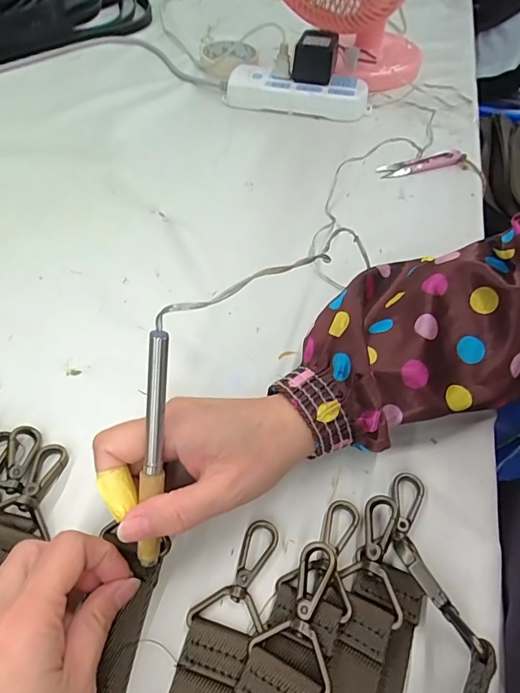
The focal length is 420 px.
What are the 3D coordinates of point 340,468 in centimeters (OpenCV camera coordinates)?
(5.3, 8.0, 27.6)

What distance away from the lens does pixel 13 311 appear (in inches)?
13.73

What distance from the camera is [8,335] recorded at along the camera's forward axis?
0.33m

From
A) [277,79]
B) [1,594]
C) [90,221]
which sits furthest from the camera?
[277,79]

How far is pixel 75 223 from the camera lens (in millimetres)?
424

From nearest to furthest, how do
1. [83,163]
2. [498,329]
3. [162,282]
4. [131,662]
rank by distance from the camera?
[131,662], [498,329], [162,282], [83,163]

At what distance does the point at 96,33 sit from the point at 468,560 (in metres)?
0.90

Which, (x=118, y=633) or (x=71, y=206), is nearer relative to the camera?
(x=118, y=633)

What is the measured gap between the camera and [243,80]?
56.8cm

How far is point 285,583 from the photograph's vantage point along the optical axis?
0.760ft

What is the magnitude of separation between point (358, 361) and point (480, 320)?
9.0cm

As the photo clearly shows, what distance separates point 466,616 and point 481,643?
4.0 centimetres

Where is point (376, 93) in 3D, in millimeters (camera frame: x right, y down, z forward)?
(162, -351, 583)

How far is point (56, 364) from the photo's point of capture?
318mm

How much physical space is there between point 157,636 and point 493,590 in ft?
0.60

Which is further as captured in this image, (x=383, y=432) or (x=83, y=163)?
(x=83, y=163)

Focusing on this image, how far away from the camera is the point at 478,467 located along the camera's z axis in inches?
10.71

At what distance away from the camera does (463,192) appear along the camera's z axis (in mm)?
460

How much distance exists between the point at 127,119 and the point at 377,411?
49.0 cm

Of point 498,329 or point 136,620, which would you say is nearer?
point 136,620

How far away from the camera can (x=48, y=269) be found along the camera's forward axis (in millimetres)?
379

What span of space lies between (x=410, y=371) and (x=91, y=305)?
0.26 metres

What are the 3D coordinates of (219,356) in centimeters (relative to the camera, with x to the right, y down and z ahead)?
(-3.2, 0.8, 32.6)
